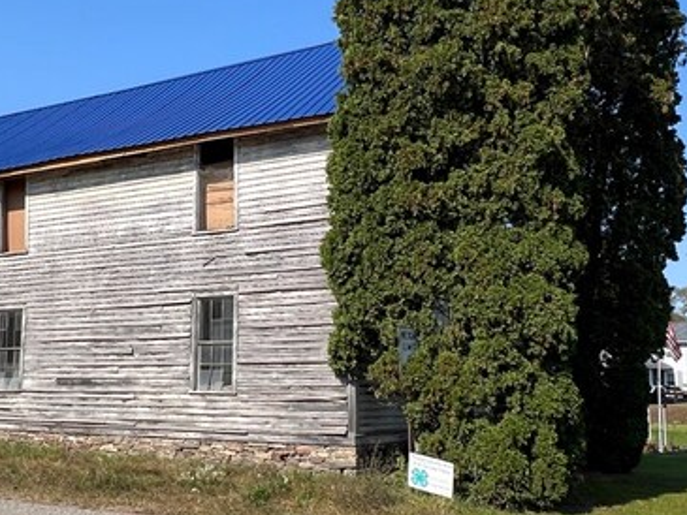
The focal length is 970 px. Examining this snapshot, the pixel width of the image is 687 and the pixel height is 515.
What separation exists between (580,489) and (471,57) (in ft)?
23.2

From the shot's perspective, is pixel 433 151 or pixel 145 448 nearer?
pixel 433 151

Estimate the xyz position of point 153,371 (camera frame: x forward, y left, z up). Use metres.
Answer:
(18.74, 3.71, -2.23)

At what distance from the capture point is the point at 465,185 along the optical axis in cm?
1376

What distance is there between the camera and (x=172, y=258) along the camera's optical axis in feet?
61.6

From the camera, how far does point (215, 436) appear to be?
17.8 metres

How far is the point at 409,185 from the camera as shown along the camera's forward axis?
1399 centimetres

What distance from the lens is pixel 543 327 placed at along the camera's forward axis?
1312cm

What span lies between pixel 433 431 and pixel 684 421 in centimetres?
3177

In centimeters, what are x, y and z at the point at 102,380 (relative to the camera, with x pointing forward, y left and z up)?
(1941, 490, -251)

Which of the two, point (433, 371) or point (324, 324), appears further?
point (324, 324)

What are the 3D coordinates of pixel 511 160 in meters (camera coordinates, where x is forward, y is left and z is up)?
(13.54, -2.28, 1.33)

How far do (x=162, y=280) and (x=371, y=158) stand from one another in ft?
20.5

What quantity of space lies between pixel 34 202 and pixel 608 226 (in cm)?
1196

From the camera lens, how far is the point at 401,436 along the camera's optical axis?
17258mm

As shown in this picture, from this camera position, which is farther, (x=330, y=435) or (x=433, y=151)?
(x=330, y=435)

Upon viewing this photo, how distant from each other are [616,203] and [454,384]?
629cm

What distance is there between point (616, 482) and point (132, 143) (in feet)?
36.1

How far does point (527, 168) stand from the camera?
13463mm

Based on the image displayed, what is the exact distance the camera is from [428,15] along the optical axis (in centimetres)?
1410

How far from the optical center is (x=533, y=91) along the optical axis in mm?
13792
